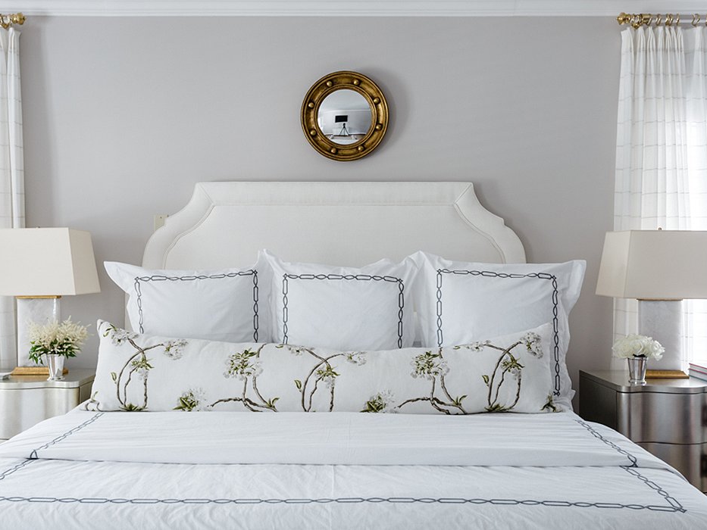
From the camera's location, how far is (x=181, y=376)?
224 cm

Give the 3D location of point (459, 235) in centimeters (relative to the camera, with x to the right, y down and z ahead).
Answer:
(51, -14, 309)

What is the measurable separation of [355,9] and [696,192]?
73.6 inches

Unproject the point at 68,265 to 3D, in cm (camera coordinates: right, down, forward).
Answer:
(-127, 0, 284)

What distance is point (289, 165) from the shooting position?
3.17 m

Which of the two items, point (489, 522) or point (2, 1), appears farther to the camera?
point (2, 1)

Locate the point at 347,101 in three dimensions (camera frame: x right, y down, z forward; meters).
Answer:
(-0.03, -0.80, 3.14)

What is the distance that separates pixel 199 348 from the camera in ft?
7.61

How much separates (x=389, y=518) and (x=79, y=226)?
2.42 m

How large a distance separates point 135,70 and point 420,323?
1878 millimetres

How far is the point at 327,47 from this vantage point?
3.17m

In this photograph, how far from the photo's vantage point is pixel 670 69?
123 inches

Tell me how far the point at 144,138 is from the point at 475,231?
1690 mm

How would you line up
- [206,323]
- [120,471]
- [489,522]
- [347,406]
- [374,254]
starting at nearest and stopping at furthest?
[489,522]
[120,471]
[347,406]
[206,323]
[374,254]

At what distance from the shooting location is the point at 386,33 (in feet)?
10.4

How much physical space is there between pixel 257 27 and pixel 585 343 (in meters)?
2.25

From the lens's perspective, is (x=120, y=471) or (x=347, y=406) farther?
(x=347, y=406)

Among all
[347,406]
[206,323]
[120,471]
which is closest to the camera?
[120,471]

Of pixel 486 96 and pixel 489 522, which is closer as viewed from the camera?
pixel 489 522

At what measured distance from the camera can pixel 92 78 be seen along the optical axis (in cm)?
317

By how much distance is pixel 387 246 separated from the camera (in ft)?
10.1

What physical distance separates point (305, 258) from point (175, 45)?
1.25m

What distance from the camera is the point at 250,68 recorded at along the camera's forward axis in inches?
125
